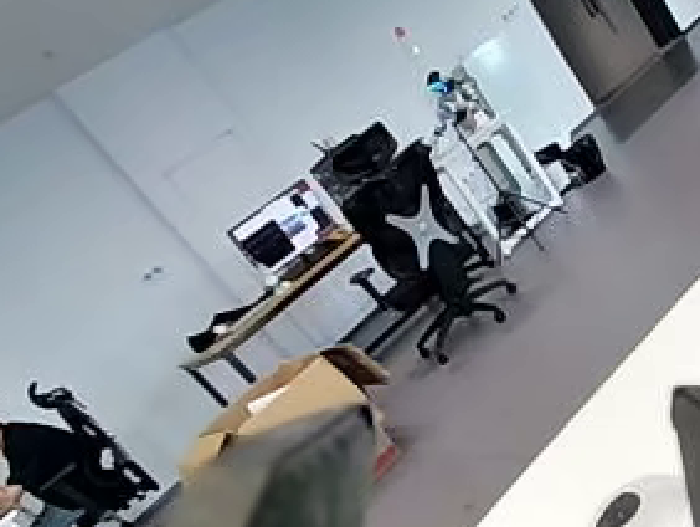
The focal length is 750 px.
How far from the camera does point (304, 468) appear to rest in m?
0.077

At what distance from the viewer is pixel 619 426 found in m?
0.473

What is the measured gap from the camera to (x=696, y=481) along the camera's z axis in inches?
3.18

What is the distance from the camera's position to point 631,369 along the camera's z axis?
0.536 m
